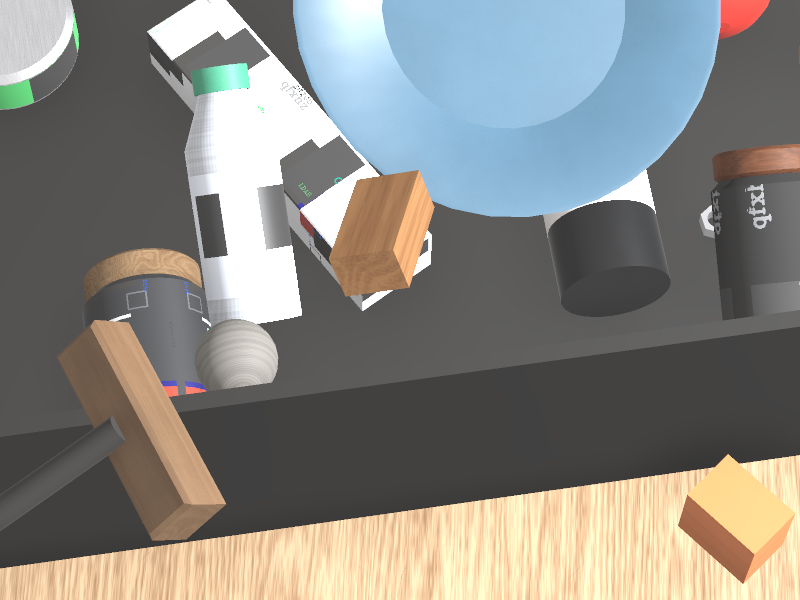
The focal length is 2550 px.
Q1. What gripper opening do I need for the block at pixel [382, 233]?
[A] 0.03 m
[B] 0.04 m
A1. [B] 0.04 m

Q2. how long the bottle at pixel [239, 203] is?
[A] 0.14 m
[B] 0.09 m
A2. [A] 0.14 m

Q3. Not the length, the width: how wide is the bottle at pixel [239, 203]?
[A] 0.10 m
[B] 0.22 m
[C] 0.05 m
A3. [C] 0.05 m

